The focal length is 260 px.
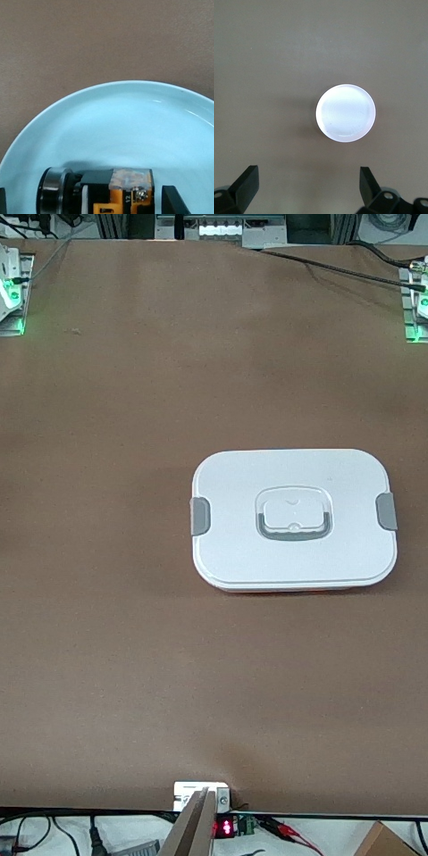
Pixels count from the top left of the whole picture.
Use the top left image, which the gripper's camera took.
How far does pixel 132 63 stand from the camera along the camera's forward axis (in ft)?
0.579

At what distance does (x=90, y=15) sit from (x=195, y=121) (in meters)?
0.099

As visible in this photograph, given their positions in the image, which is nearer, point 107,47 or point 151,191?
point 151,191

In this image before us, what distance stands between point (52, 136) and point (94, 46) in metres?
0.067

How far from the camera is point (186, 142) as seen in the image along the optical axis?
6.83 inches

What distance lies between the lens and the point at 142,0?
0.173 metres

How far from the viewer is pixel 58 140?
181mm

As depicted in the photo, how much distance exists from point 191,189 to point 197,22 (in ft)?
0.361

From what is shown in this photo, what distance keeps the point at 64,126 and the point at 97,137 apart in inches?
0.93

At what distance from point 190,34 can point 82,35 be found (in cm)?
7.2

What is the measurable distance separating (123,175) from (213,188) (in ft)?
0.201

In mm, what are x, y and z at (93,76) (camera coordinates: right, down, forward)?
(-9, -21, 179)

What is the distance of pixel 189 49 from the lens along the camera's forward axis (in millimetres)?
173

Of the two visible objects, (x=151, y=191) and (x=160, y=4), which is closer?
(x=151, y=191)

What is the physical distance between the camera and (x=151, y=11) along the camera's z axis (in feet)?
0.567

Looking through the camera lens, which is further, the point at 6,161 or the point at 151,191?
the point at 6,161

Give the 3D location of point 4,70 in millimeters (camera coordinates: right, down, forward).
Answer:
(-73, -26, 184)

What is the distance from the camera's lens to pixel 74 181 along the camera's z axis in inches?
6.25

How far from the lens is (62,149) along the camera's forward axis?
18.2 cm

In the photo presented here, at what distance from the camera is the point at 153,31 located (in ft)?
0.570

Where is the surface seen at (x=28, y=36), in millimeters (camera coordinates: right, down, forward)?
(-55, -50, 181)
